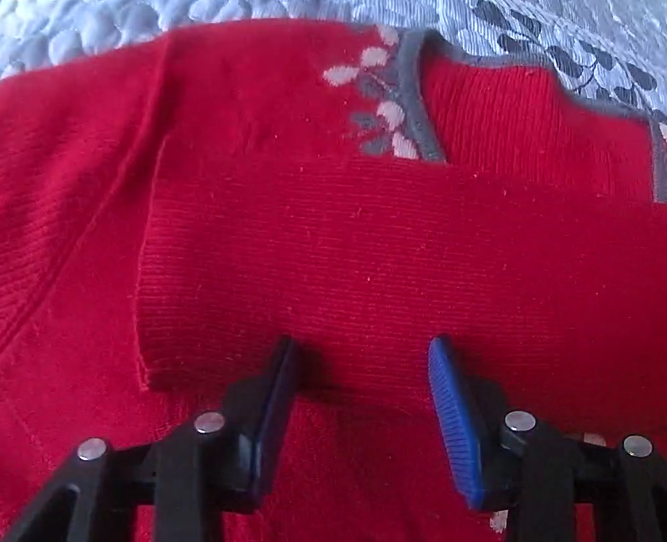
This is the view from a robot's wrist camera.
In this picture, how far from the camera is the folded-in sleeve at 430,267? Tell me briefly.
Maybe 12.1 cm.
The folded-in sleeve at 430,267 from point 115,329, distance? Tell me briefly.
Best guess: 9.9 cm.
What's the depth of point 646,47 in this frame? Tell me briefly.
Close to 19.9 cm.
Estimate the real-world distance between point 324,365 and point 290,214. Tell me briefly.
Roughly 4.6 cm in a straight line.
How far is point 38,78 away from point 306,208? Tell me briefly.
They're about 13.9 cm apart.
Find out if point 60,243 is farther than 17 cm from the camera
No.
